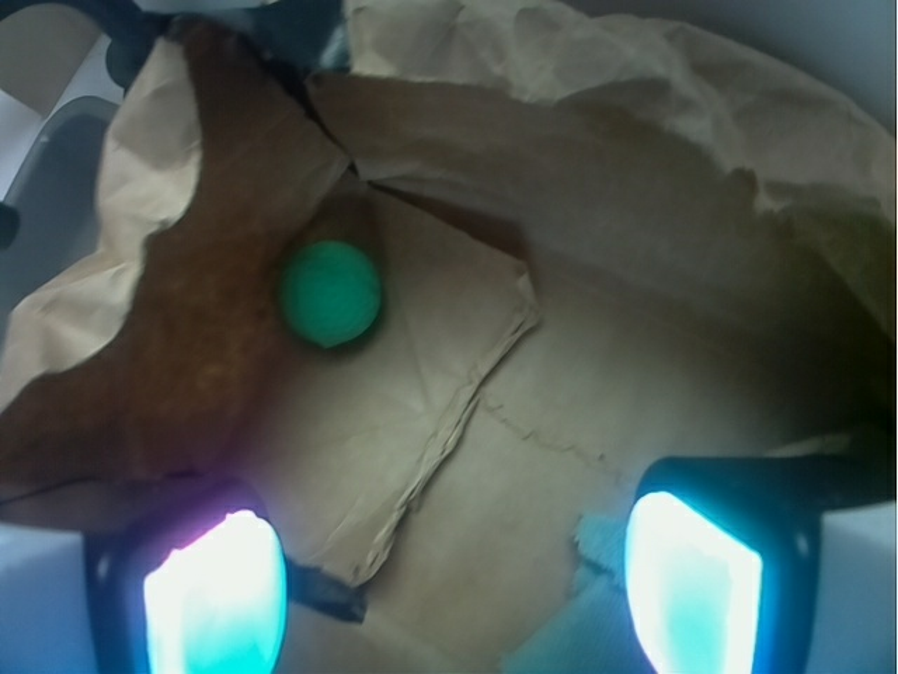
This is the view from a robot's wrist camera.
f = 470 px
Quick check: width of the green ball near (331, 281)? Answer in a sentence. Answer: Side to side, the width of the green ball near (331, 281) is about 4.3 cm.
Looking at this photo, what's the depth of the green ball near (331, 281)? Answer in a sentence. Answer: The picture puts the green ball near (331, 281) at a depth of 19.2 cm.
